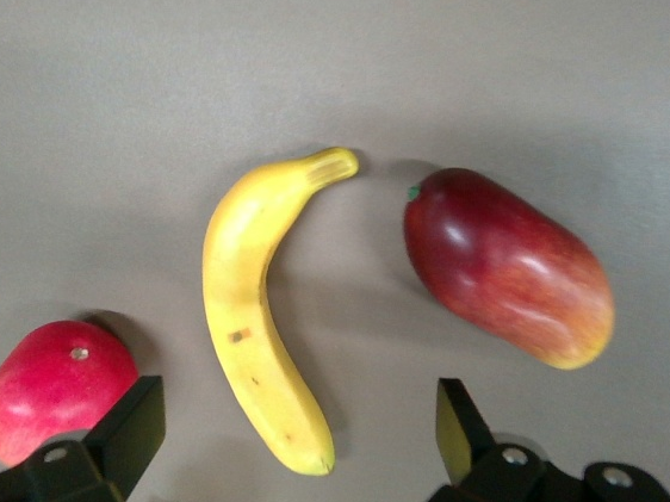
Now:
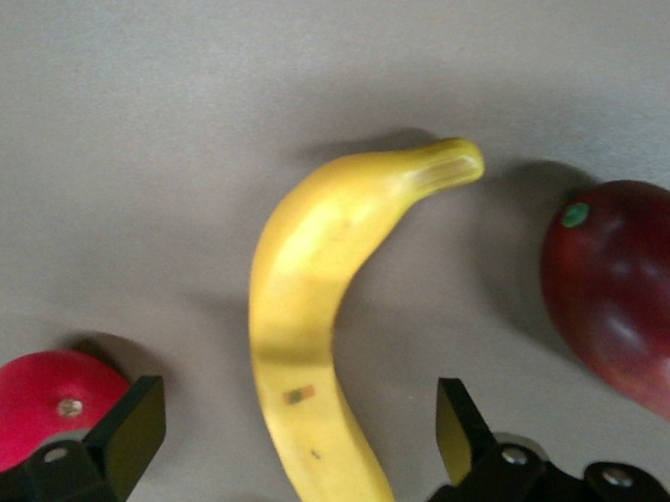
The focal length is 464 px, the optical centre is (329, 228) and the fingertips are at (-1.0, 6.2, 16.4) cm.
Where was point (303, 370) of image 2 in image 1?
[241, 317]
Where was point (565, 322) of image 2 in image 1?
[423, 272]
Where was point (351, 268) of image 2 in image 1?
[270, 241]
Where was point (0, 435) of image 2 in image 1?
[30, 372]
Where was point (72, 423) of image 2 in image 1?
[81, 363]
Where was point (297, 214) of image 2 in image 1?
[228, 207]
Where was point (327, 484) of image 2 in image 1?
[266, 405]
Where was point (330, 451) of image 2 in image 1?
[266, 378]
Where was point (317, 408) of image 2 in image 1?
[254, 345]
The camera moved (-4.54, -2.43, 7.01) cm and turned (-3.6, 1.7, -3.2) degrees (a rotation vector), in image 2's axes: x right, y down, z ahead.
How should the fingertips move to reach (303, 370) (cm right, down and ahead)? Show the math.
Match in image 1: (241, 317)
Lens distortion: small
With the camera's turn undone = (241, 317) rotated by (3.6, -1.7, 3.2) degrees = (224, 282)
Parallax in y = 282 - 370 = -88 px
Pixels from centre = 282 - 228 = 54 px
Depth = (focal length * move down - pixels from centre * move ahead) / parallax = (464 * (-2.43) - 54 * 7.01) / (-88) = (-1127.52 - 378.54) / (-88) = -1506.06 / (-88) = 17.1 cm
Right of the camera = (x - centre x) * depth / focal length = (303 - 329) * 17.1 / 464 = -1.0 cm
Down from the camera = (y - centre y) * depth / focal length = (370 - 228) * 17.1 / 464 = 5.2 cm
Offset = (right, down, depth) - fingertips = (-1.0, 5.2, 17.1) - (-1.0, 6.2, 16.4) = (0.0, -1.0, 0.7) cm
Is that point where the fingertips would close? maybe
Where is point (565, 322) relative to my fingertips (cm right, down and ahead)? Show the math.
Match in image 1: (423, 272)
Lens distortion: small
With the camera's turn undone = (423, 272) rotated by (3.6, -1.7, 3.2) degrees = (407, 247)
Parallax in x = 407 - 565 = -158 px
Pixels from centre = 407 - 329 = 78 px
Depth = (focal length * move right - pixels from centre * move ahead) / parallax = (464 * (-4.54) - 78 * 7.01) / (-158) = (-2106.56 - 546.78) / (-158) = -2653.34 / (-158) = 16.8 cm
Right of the camera = (x - centre x) * depth / focal length = (565 - 329) * 16.8 / 464 = 8.5 cm
Down from the camera = (y - centre y) * depth / focal length = (322 - 228) * 16.8 / 464 = 3.4 cm
Offset = (right, down, depth) - fingertips = (8.5, 3.4, 16.8) - (-1.0, 6.2, 16.4) = (9.5, -2.8, 0.4) cm
Is that point where the fingertips would close? no
